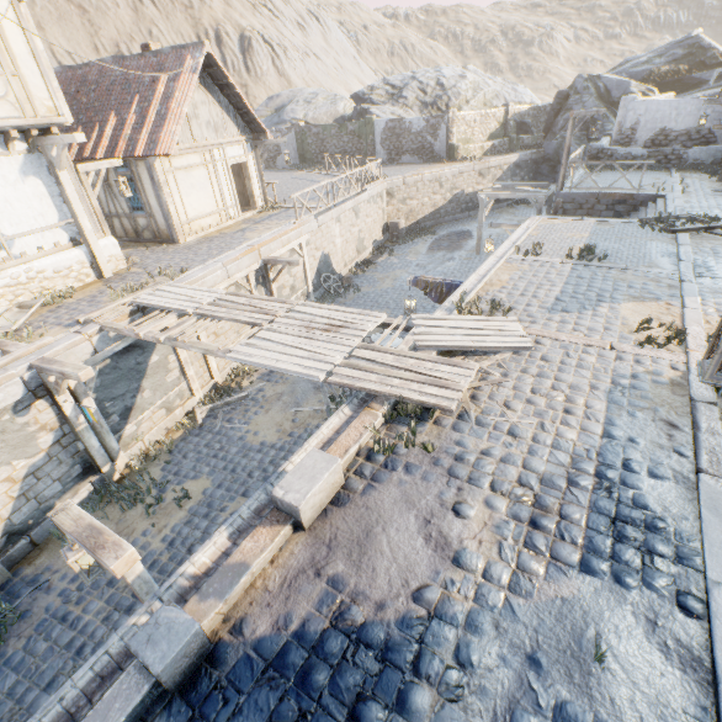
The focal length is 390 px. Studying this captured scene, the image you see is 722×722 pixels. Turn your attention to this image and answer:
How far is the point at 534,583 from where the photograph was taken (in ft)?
11.5

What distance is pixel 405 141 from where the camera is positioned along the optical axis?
98.2 ft

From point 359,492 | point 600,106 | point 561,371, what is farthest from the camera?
point 600,106

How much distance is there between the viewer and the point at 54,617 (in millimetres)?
6872

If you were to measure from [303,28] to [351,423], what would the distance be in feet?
316

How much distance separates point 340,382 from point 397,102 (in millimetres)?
37500

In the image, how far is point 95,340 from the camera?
343 inches

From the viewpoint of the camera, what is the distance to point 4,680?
612 centimetres

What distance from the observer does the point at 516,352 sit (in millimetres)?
6762

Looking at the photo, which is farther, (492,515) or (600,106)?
(600,106)

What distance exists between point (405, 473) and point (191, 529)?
5.73m

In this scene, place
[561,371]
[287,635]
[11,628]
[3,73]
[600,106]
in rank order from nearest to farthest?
[287,635] < [561,371] < [11,628] < [3,73] < [600,106]

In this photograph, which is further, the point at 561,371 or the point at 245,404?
the point at 245,404

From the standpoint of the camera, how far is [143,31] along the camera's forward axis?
5180cm

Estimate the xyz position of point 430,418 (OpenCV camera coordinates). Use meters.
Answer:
(0.95, 0.79, 5.37)

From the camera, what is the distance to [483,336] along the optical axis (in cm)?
700

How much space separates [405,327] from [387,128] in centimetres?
2798

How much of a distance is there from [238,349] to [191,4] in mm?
72955

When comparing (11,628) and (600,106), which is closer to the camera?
(11,628)

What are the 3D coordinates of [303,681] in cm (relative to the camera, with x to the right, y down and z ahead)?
(-45, 251, 305)

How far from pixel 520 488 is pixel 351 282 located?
15.9 metres

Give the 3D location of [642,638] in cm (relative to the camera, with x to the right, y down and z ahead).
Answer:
(225, 222, 309)

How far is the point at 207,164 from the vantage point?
615 inches
